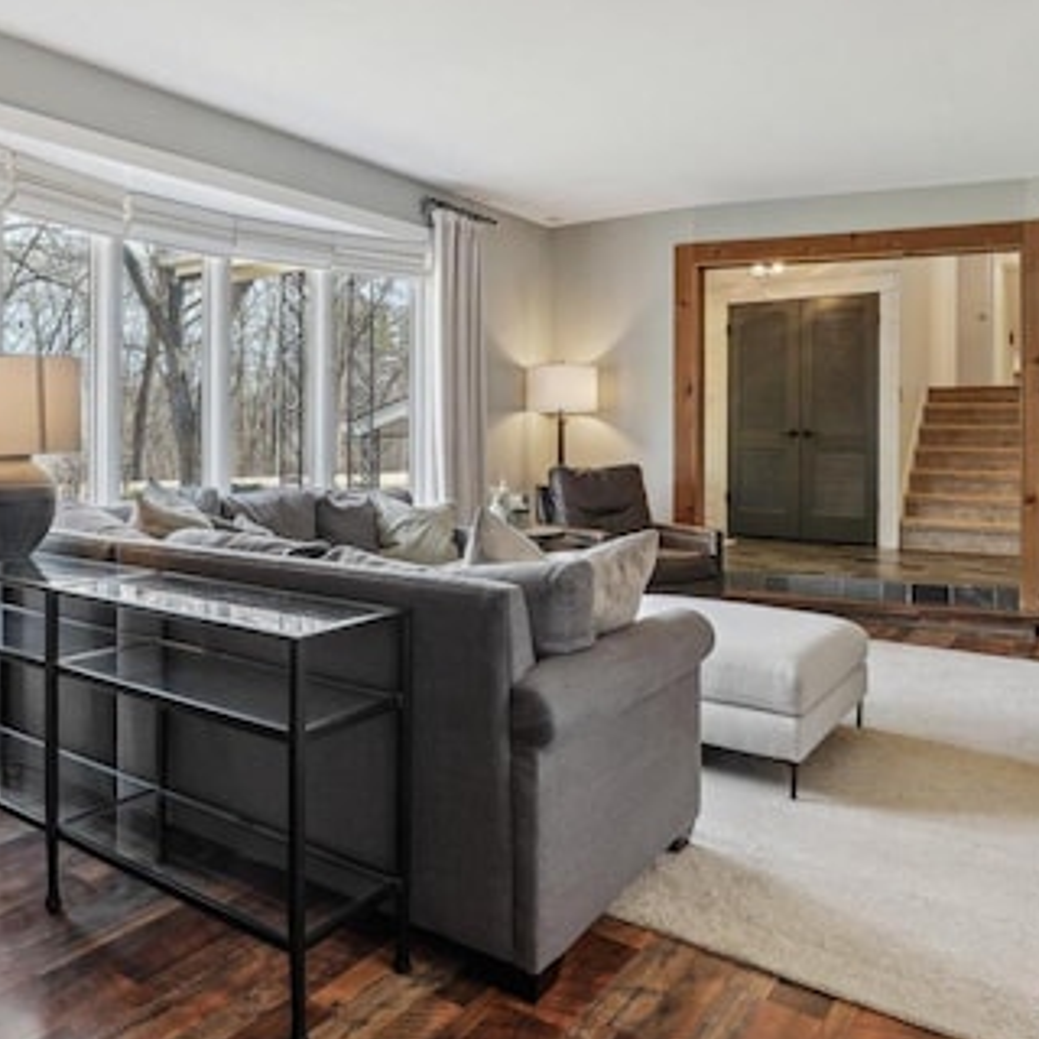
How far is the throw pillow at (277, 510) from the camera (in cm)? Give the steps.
Opposite edges: (227, 509), (316, 509)
True size ≈ 36.6 cm
Apparent size = 316 - 227 = 89 px
Focal length ≈ 1000 px
Depth = focal length · true size / apparent size = 1000 · 36.6 / 89 = 411.2 cm
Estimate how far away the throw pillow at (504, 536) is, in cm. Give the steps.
Opposite edges: (463, 553), (545, 553)
True size ≈ 21.5 cm
Apparent size = 545 - 463 = 82 px
Depth = focal length · true size / apparent size = 1000 · 21.5 / 82 = 262.2 cm
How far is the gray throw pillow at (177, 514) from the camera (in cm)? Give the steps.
Opposite edges: (134, 518), (210, 518)
True size ≈ 24.7 cm
Apparent size = 210 - 134 = 76 px
Depth = focal length · true size / apparent size = 1000 · 24.7 / 76 = 325.0 cm
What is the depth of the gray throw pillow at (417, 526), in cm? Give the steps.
Opposite edges: (380, 530), (456, 530)
True size ≈ 32.1 cm
Apparent size = 456 - 380 = 76 px
Depth = focal length · true size / apparent size = 1000 · 32.1 / 76 = 422.4 cm
